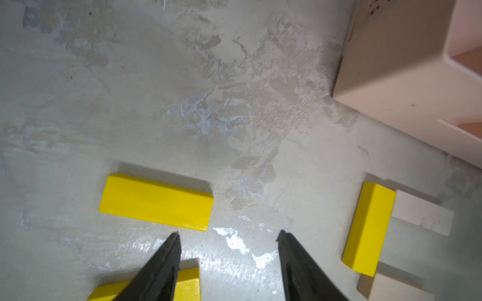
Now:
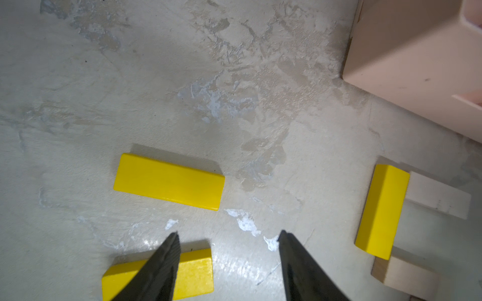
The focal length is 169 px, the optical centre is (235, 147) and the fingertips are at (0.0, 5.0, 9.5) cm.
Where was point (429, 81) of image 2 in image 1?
[416, 106]
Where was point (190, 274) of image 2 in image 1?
[177, 295]
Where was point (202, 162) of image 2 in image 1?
[191, 180]
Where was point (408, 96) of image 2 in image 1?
[396, 117]
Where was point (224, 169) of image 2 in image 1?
[213, 188]
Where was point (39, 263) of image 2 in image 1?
[21, 286]
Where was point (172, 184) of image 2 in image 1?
[160, 205]
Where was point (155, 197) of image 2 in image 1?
[141, 218]
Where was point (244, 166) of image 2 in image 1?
[234, 184]
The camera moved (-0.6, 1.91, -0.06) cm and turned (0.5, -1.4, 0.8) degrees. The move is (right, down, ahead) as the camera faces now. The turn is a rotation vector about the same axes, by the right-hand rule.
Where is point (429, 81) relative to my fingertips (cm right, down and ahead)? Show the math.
Match in image 1: (416, 106)
Lens distortion: small
Without the rotation = (416, 106) rotated by (-0.5, 1.4, -0.8) degrees = (424, 104)
Parallax in y = 104 - 81 = 23 px
Pixels from centre = 104 - 147 = -43 px
Depth = (focal length * move down - pixels from centre * move ahead) / parallax = (169 * 1.91 - (-43) * (-0.06)) / 23 = (322.79 - 2.58) / 23 = 320.21 / 23 = 13.9 cm
Right of the camera ~ 16.1 cm
Down from the camera ~ -5.1 cm
From the fingertips = (right, down, depth) - fingertips = (16.1, -5.1, 13.9) - (0.0, 5.0, 9.5) = (16.1, -10.1, 4.4) cm
Is that point where the fingertips would close? no
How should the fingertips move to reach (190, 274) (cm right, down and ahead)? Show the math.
Match in image 1: (177, 295)
Lens distortion: small
Without the rotation = (177, 295) rotated by (-0.5, 1.4, -0.8) degrees = (183, 297)
Parallax in y = 297 - 274 = 23 px
Pixels from centre = 297 - 147 = 150 px
Depth = (focal length * move down - pixels from centre * move ahead) / parallax = (169 * 1.91 - 150 * (-0.06)) / 23 = (322.79 - (-9)) / 23 = 331.79 / 23 = 14.4 cm
Right of the camera ~ -3.9 cm
Down from the camera ~ 10.2 cm
From the fingertips = (right, down, depth) - fingertips = (-3.9, 10.2, 14.4) - (0.0, 5.0, 9.5) = (-3.9, 5.2, 4.9) cm
Is that point where the fingertips would close? no
